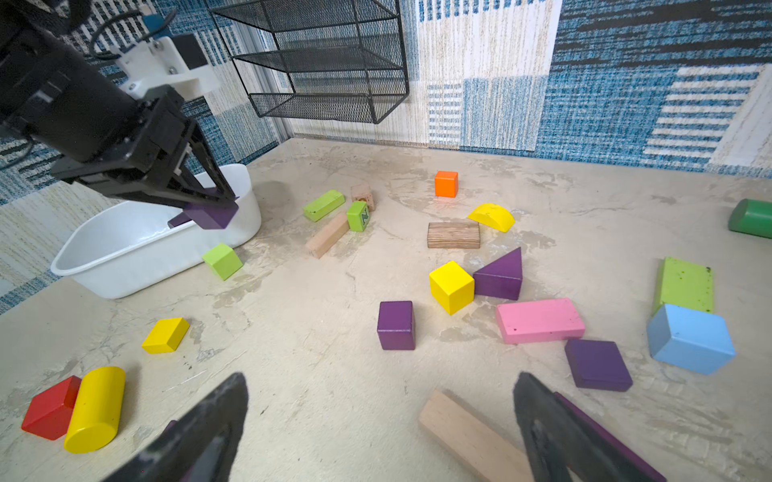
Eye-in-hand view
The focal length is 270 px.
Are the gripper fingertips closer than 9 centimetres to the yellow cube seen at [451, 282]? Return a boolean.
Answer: false
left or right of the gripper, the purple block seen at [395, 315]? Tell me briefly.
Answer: Should be right.
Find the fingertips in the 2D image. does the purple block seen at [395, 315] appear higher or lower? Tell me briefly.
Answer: In the 2D image, the purple block seen at [395, 315] appears higher than the fingertips.
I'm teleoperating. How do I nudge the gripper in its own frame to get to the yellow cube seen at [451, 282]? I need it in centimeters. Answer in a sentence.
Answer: In the end effector's own frame, reaching the yellow cube seen at [451, 282] takes a move of 6.3 centimetres to the right, 5.8 centimetres down and 14.6 centimetres forward.
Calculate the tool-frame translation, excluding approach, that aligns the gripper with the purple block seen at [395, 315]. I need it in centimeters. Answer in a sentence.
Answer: Move 1.0 centimetres to the right and 7.3 centimetres down.
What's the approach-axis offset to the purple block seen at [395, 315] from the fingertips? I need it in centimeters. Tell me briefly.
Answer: Roughly 12.1 centimetres.
